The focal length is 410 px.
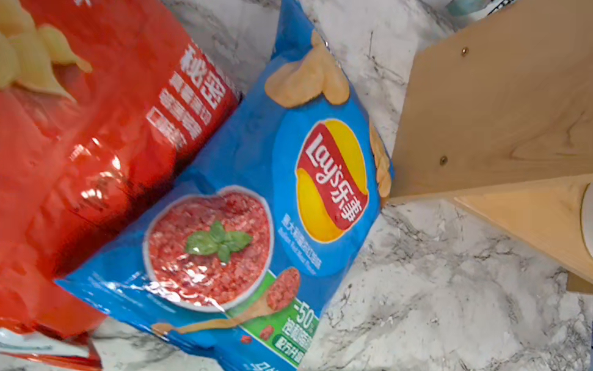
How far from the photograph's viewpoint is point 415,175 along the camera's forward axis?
1.151ft

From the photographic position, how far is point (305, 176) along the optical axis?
9.83 inches

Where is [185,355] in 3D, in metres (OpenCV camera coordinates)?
(-0.074, 0.111, 0.288)

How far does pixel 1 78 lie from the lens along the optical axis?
17.6 centimetres

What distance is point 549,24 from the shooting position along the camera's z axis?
11.02 inches

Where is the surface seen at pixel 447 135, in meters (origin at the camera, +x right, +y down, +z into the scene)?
(0.128, -0.038, 0.334)

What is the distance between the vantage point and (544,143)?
25.3 cm

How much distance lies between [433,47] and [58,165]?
0.330 m

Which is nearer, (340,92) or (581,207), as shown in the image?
(340,92)

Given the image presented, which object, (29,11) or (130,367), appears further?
(130,367)

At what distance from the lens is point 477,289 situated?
1.442ft

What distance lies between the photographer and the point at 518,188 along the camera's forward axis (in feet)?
0.867

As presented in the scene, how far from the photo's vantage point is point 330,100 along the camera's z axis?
267 millimetres

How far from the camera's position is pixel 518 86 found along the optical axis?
28.7 cm

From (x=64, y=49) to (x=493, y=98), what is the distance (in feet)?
0.899

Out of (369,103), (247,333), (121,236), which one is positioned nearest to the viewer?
(121,236)

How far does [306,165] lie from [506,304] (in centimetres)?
35.8

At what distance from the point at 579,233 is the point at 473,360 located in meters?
0.176

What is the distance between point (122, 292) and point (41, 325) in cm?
4.6

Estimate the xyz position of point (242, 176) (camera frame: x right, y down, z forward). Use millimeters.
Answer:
(-27, -4, 227)

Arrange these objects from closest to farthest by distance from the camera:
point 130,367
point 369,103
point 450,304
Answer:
1. point 130,367
2. point 369,103
3. point 450,304

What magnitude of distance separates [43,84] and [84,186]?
4.4cm

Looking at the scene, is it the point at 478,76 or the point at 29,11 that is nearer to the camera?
the point at 29,11
